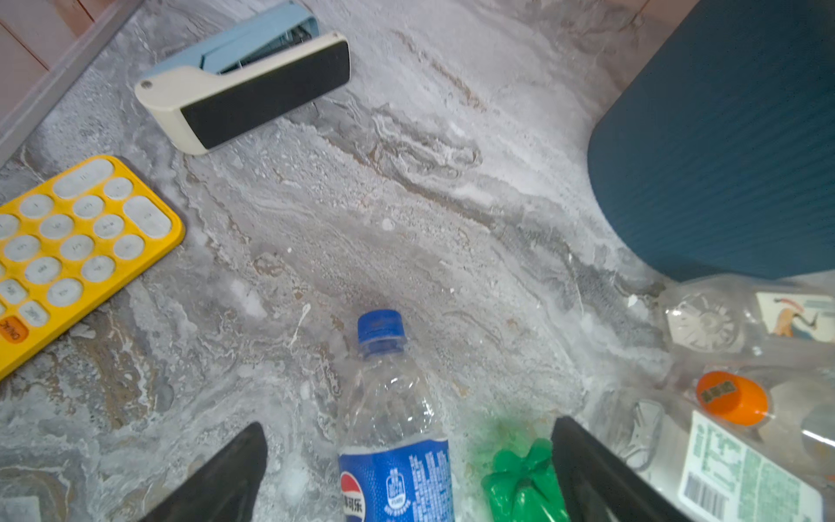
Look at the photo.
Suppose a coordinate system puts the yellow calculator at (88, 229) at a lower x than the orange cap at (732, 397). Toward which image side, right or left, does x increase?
right
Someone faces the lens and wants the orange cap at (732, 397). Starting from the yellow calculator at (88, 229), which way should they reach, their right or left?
left
